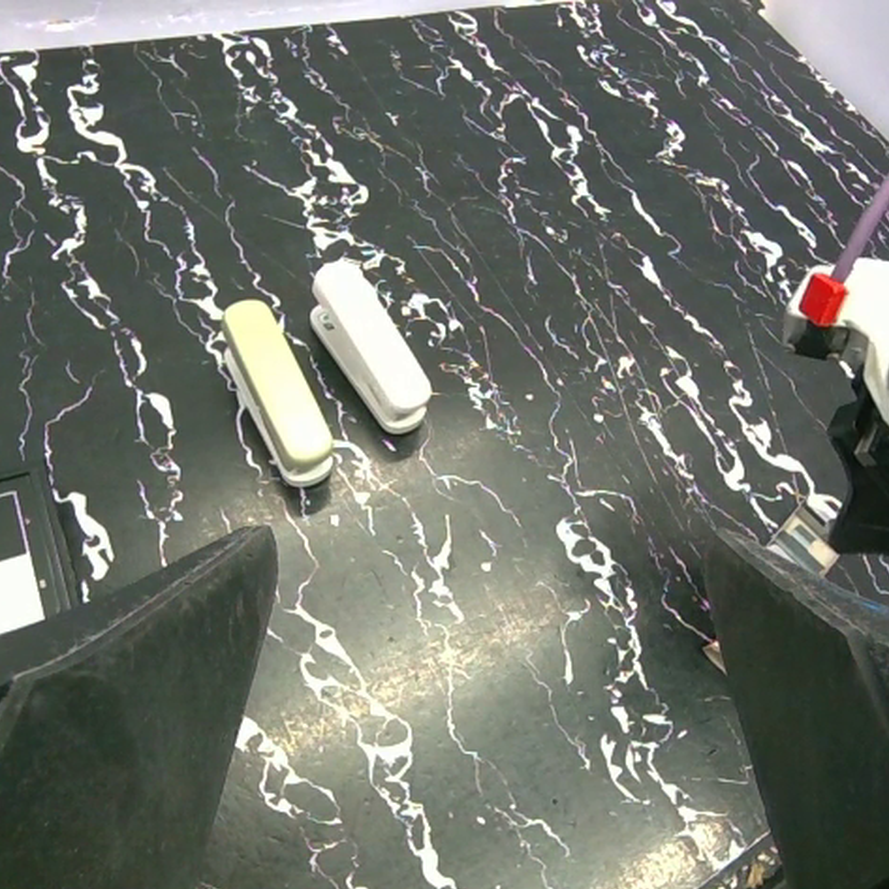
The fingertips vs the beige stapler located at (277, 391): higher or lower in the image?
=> lower
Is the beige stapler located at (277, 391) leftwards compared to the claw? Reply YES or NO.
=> YES
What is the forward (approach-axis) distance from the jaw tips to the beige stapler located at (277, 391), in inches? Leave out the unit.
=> 8.0
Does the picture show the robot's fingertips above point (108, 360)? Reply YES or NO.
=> NO
